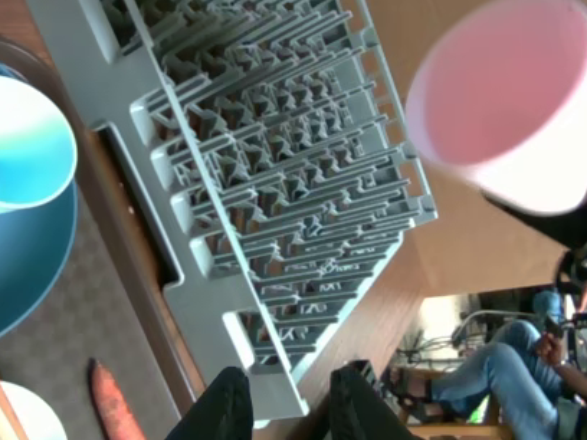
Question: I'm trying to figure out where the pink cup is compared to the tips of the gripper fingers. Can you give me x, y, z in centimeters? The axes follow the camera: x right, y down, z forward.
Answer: (8.4, -7.3, 7.6)

